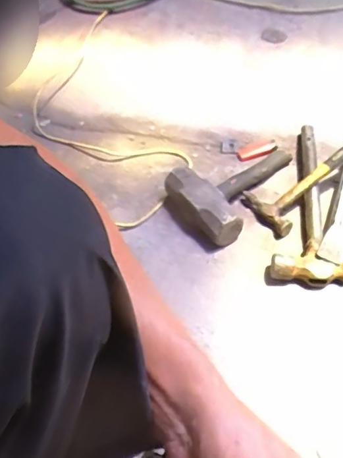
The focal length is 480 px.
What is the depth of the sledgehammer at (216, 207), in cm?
86.1
